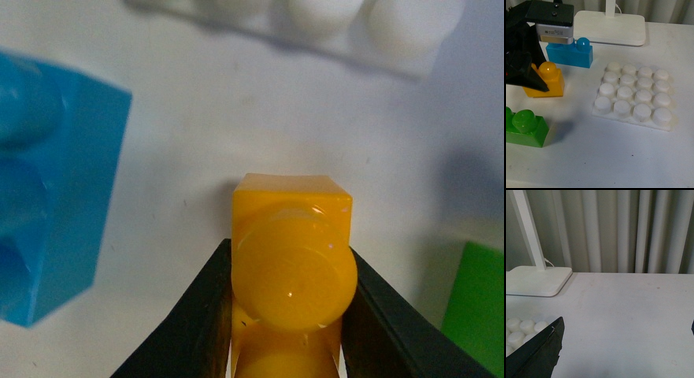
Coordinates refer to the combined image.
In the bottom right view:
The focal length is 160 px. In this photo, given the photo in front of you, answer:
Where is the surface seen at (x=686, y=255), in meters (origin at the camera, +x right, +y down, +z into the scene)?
(0.295, -0.099, 0.511)

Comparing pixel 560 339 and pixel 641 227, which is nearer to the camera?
pixel 560 339

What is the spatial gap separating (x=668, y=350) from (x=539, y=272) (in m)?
0.441

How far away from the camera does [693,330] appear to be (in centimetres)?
9.4

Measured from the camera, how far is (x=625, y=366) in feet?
0.794

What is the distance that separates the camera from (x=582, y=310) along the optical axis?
0.373m

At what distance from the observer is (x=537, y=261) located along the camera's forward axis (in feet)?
1.705

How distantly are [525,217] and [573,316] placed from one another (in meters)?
0.316

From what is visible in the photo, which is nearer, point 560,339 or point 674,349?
point 560,339

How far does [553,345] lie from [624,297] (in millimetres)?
332

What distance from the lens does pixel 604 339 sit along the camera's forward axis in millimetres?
293

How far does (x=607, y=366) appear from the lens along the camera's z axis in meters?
0.244

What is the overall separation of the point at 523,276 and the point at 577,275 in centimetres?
16.8

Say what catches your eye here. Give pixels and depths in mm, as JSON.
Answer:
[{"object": "table", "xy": [643, 303], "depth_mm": 378}]

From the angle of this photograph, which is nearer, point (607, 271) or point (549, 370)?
point (549, 370)

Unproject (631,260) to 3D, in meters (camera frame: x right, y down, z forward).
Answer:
(0.114, -0.084, 0.556)

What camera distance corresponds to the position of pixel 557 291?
1.423 ft

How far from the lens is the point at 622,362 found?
0.814 ft
